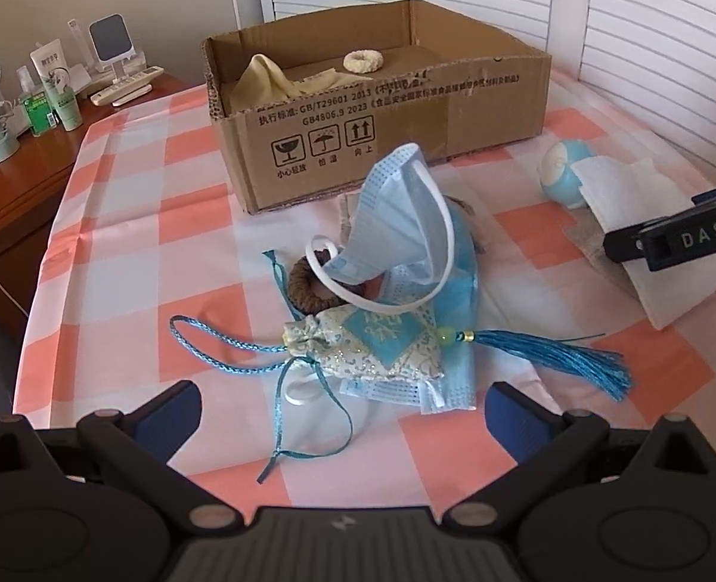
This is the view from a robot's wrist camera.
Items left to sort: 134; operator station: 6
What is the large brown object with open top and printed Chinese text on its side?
A cardboard box
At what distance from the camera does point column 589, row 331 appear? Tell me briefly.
The depth is 21.6 cm.
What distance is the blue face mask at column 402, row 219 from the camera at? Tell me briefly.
17.3 cm.
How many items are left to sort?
There are 134 items left to sort.
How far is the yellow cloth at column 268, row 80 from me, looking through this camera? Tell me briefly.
Roughly 35.9 cm from the viewpoint.
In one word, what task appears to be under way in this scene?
Sorting
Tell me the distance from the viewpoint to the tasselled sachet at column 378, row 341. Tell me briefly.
Its depth is about 19.2 cm.
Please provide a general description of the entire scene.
A table covered with a checked cloth holds an open cardboard box and a small pile of soft items, including pale blue pleated material with white loops and a decorated pouch. Further items lie to the right, and a wooden surface with bottles and other small objects stands at the upper left. Dark gripper parts are visible along the bottom edge.
